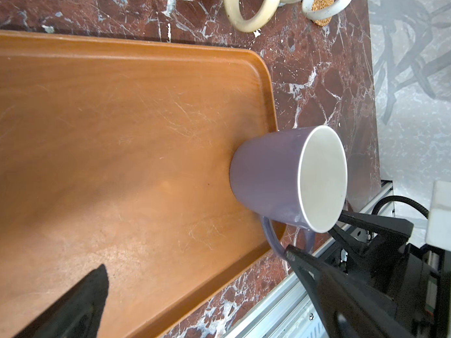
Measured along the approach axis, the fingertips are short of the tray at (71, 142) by 3.2 in.
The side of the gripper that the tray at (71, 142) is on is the left.
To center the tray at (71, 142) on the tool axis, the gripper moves 3.8 in to the left and 1.1 in up.
